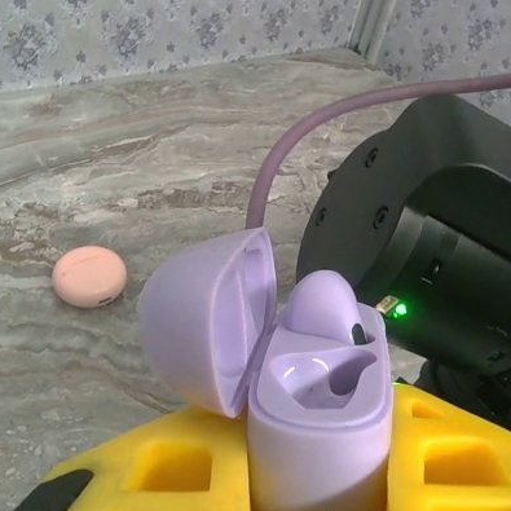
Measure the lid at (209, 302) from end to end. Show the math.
Real size ≈ 2.3 cm
Edges: (179, 393), (232, 235)
Size in the image = √((232 - 179)² + (393 - 235)²) = 167 px
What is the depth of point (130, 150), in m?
0.497
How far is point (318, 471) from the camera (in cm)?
5.8
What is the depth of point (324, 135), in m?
0.606
